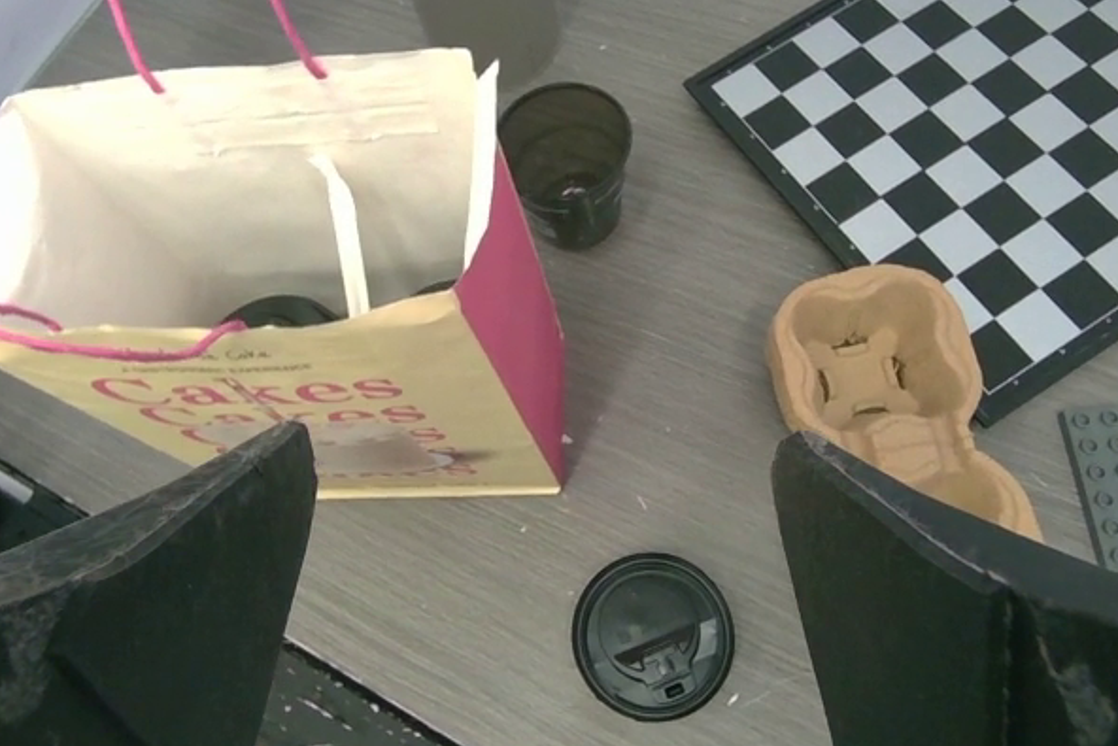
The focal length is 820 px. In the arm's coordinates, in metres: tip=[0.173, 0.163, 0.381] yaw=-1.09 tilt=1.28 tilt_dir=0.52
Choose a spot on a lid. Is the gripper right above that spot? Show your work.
Lid: pixel (654, 631)
Where the gripper would land: (642, 620)
Gap right in the picture ≈ 0.007 m
Gap up in the picture ≈ -0.007 m
Picture right, in the arm's axes = (cos(yaw), sin(yaw)) = (cos(-1.09), sin(-1.09)) = (0.462, -0.887)
Picture up, in the arm's axes = (-sin(yaw), cos(yaw)) = (0.887, 0.462)
Move = gap right × picture right + gap up × picture up = 0.007 × (0.462, -0.887) + (-0.007) × (0.887, 0.462) = (-0.003, -0.009) m
New position = tip + move = (0.173, 0.163) + (-0.003, -0.009) = (0.170, 0.154) m
Distance to move = √((-0.003)² + (-0.009)²) = 0.009 m
Lined up (within 0.02 m)? 0.009 < 0.02, so yes
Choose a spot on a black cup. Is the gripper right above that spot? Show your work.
Black cup: pixel (565, 123)
Where the gripper would land: (642, 620)
Gap right in the picture ≈ -0.034 m
Gap up in the picture ≈ 0.311 m
Picture right, in the arm's axes = (cos(yaw), sin(yaw)) = (cos(-1.09), sin(-1.09)) = (0.462, -0.887)
Picture up, in the arm's axes = (-sin(yaw), cos(yaw)) = (0.887, 0.462)
Move = gap right × picture right + gap up × picture up = -0.034 × (0.462, -0.887) + 0.311 × (0.887, 0.462) = (0.260, 0.174) m
New position = tip + move = (0.173, 0.163) + (0.260, 0.174) = (0.433, 0.337) m
Distance to move = √(0.260² + 0.174²) = 0.313 m
Lined up (within 0.02 m)? 0.313 ≥ 0.02, so no
